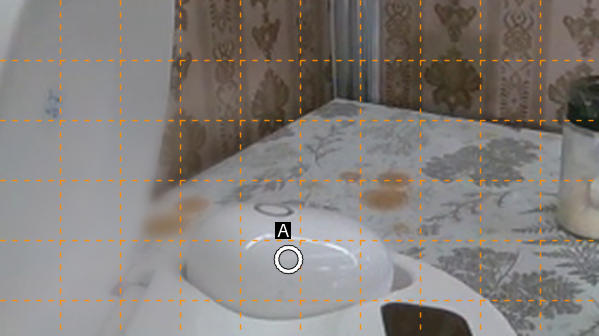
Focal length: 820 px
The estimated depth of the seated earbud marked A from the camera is 3.1 inches.
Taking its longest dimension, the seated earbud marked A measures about 0.8 inches.
